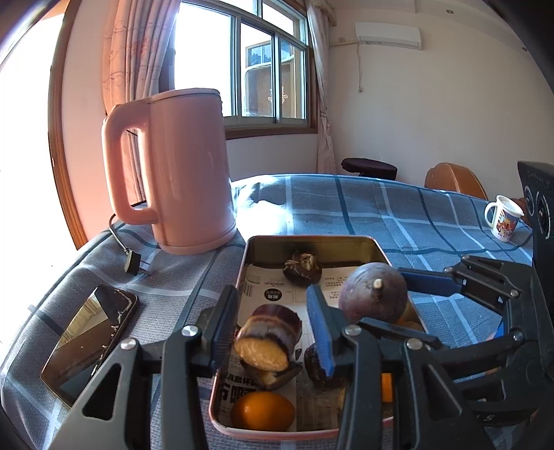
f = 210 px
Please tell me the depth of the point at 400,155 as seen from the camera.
199.0 centimeters.
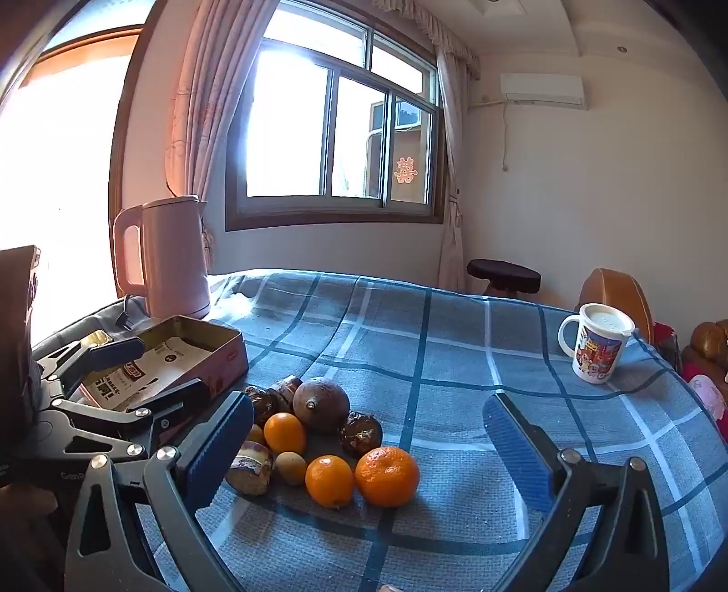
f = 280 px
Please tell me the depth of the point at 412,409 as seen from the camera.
27.8 centimeters.
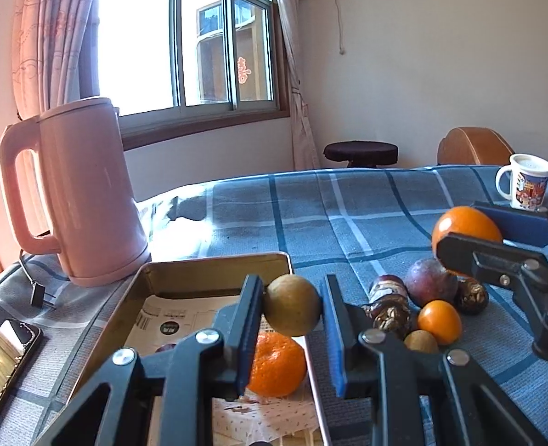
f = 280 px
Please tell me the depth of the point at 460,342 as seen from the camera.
17.8 centimeters.
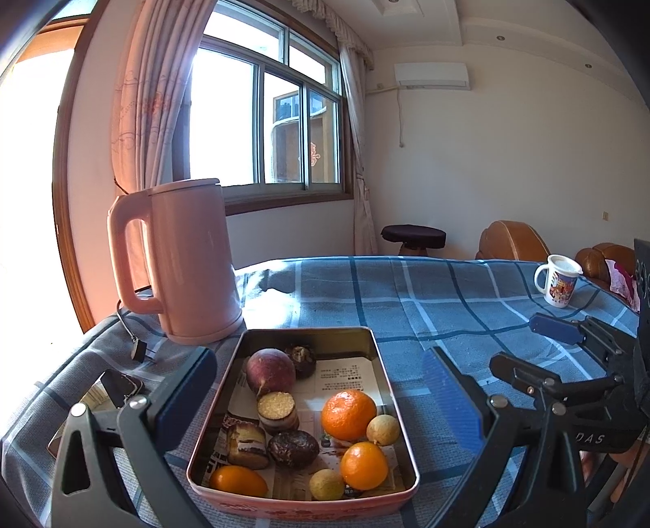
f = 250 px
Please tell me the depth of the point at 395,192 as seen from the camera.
241.9 centimeters.
